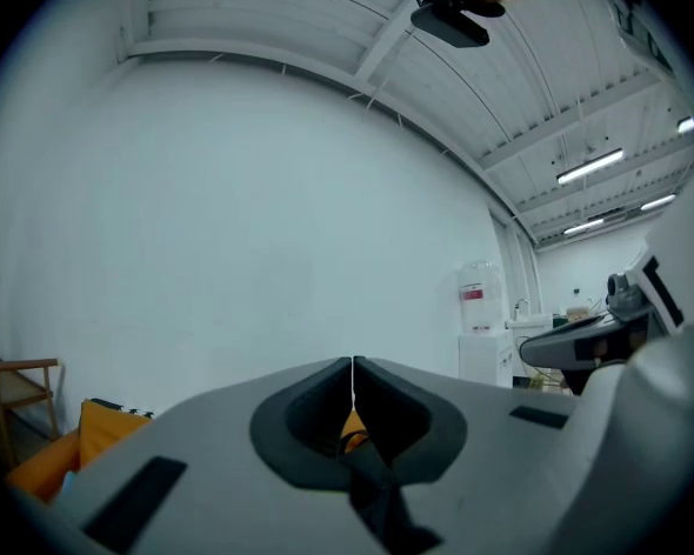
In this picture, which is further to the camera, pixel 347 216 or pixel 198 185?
pixel 347 216

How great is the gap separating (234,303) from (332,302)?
14.22 inches

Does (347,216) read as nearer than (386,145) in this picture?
Yes

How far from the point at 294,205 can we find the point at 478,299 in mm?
1215

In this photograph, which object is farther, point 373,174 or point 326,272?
point 373,174

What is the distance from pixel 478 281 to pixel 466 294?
0.122 m

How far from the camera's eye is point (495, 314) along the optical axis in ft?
3.125

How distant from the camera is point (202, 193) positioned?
0.535m

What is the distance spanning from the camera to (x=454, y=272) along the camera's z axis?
1.173 metres

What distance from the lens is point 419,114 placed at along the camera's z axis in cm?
115.3

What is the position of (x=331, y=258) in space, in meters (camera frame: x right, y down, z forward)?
(-0.067, -0.082, 0.743)

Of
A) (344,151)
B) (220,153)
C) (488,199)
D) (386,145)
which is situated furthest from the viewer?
(488,199)

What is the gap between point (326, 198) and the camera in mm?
788

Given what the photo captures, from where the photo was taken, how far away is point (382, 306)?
820 millimetres

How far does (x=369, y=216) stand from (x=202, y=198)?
759 mm

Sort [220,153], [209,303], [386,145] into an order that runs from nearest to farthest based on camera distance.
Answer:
[209,303] < [220,153] < [386,145]

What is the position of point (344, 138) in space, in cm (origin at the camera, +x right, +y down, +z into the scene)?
(-1.9, -87.0, 93.2)

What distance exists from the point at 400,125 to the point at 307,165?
1220 mm

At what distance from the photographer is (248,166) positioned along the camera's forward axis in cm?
63.8

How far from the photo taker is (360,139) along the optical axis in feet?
3.277

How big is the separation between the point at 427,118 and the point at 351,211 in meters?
1.562

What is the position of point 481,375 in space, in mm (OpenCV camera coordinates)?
(837, 619, 871)

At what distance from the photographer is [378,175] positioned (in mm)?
991
